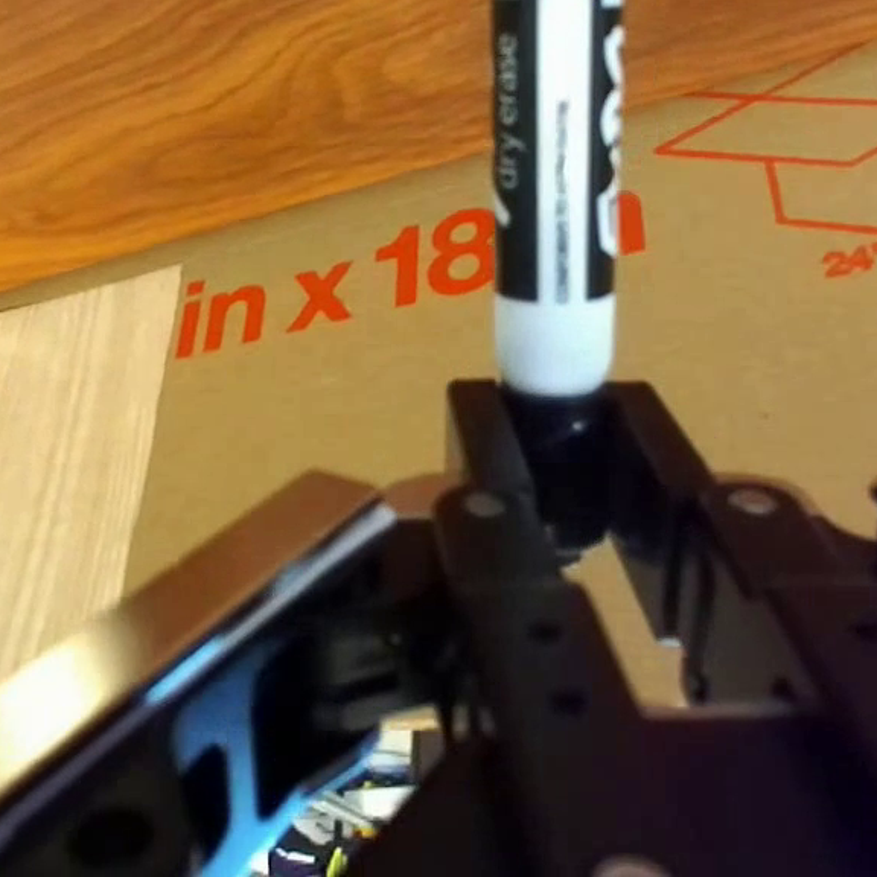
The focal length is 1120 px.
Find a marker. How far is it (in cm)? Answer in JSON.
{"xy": [551, 26], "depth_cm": 14.0}
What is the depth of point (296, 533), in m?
0.120
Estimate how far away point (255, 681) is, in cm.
10.7
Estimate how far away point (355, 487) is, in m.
0.128
